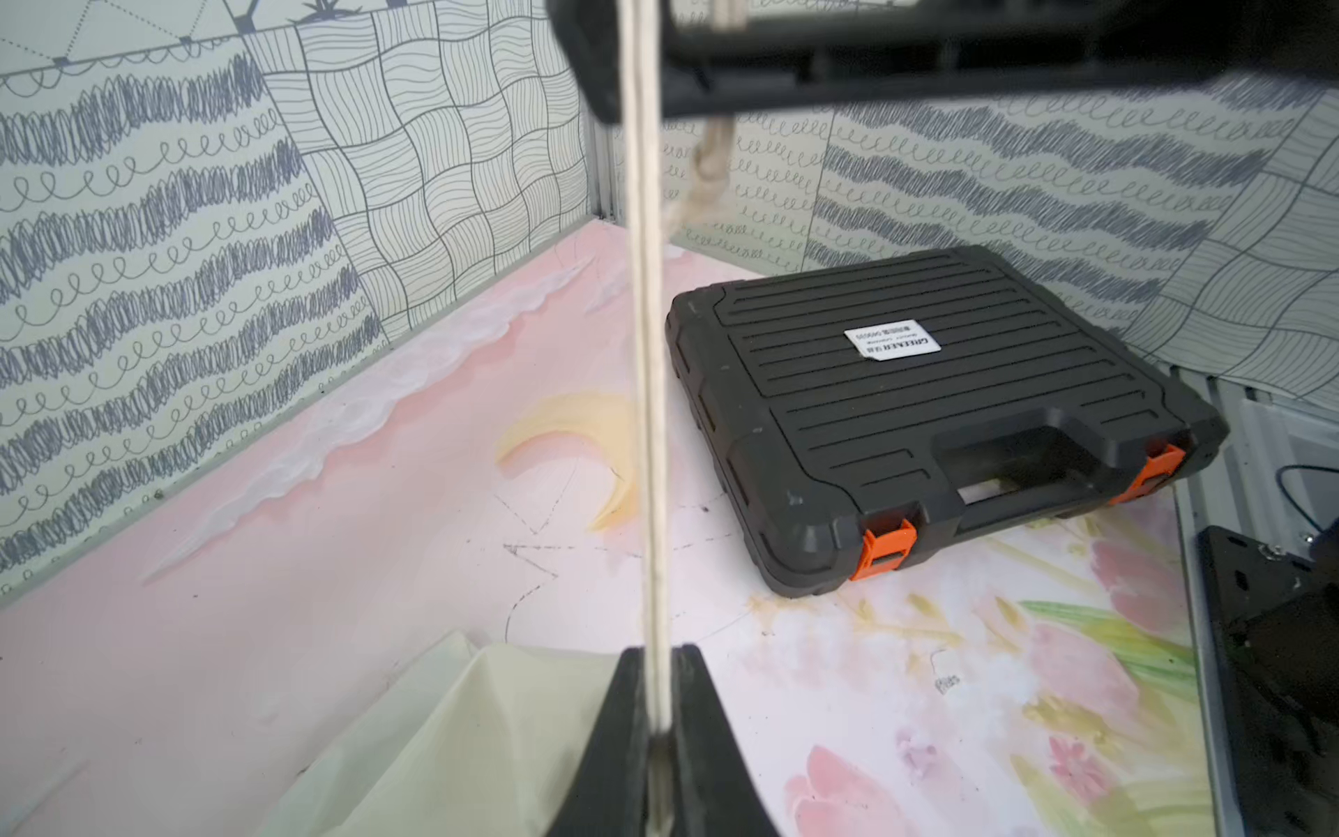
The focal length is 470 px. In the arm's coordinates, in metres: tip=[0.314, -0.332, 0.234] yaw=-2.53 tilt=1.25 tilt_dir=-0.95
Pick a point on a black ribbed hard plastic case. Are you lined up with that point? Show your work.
Black ribbed hard plastic case: at (1029, 416)
Spot straight below the gripper: (661, 672)
Offset right in the picture: about 0.269 m
Offset up in the picture: about 0.208 m
Picture right, in the arm's axes = (cos(yaw), sin(yaw)) = (cos(-2.53), sin(-2.53)) = (-0.819, -0.574)
Picture up, in the arm's axes = (-sin(yaw), cos(yaw)) = (0.574, -0.819)
Move = offset right * picture right + offset up * picture up = 0.269 * (-0.819, -0.574) + 0.208 * (0.574, -0.819) = (-0.101, -0.325) m
Goal = tip + move = (0.314, -0.332) + (-0.101, -0.325) = (0.213, -0.657) m
Length of the move = sqrt((-0.101)^2 + (-0.325)^2) = 0.340 m
Lined up (within 0.02 m)? 0.340 >= 0.02, so no
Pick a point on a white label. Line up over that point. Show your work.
White label: at (899, 338)
Spot straight below the gripper: (661, 672)
Offset right in the picture: about 0.203 m
Offset up in the picture: about 0.295 m
Picture right, in the arm's axes = (cos(yaw), sin(yaw)) = (cos(-2.53), sin(-2.53)) = (-0.819, -0.574)
Picture up, in the arm's axes = (-sin(yaw), cos(yaw)) = (0.574, -0.819)
Move = offset right * picture right + offset up * picture up = 0.203 * (-0.819, -0.574) + 0.295 * (0.574, -0.819) = (0.003, -0.358) m
Goal = tip + move = (0.314, -0.332) + (0.003, -0.358) = (0.317, -0.690) m
Length of the move = sqrt(0.003^2 + (-0.358)^2) = 0.358 m
Lined up before the move (within 0.02 m)? 0.358 >= 0.02, so no
